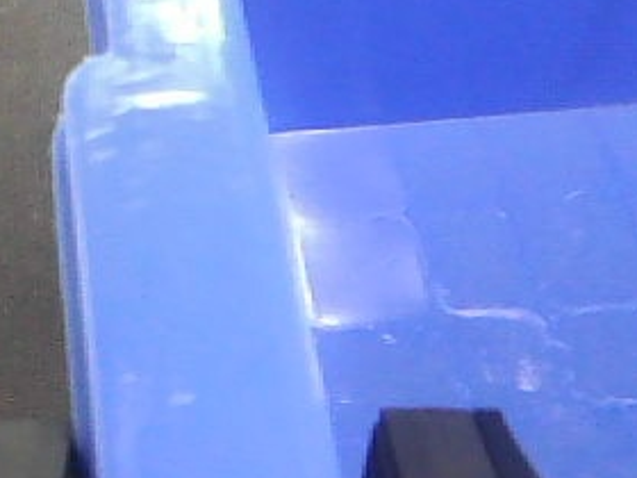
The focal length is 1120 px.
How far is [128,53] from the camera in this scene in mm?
119

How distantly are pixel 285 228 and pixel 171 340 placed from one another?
0.017 m

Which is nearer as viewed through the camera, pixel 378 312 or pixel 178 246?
pixel 178 246

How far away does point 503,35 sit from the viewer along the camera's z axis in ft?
1.028

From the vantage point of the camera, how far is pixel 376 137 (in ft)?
1.114

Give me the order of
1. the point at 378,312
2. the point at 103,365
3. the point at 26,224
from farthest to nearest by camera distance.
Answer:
the point at 26,224
the point at 378,312
the point at 103,365

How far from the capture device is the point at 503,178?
336 millimetres

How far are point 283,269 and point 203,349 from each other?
1.1 cm

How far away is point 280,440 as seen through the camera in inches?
3.87

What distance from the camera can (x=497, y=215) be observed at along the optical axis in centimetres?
33.0

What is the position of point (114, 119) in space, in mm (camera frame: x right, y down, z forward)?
(-21, -12, 115)

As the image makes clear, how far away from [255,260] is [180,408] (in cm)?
1.7

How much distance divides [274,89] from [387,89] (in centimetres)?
3.4

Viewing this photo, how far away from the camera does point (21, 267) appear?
50.3cm

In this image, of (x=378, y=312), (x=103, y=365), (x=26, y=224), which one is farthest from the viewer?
(x=26, y=224)

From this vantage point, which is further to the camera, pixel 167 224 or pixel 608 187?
pixel 608 187

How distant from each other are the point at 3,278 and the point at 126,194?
41.8 centimetres

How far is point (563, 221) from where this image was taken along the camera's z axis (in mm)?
331

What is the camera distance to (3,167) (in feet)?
1.772

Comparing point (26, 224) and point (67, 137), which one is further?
point (26, 224)

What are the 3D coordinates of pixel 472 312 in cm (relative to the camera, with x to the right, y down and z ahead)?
(4.1, 2.0, 31.1)

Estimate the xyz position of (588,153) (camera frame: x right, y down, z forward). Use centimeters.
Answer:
(8.0, -2.6, 34.3)

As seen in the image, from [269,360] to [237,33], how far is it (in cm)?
4.1
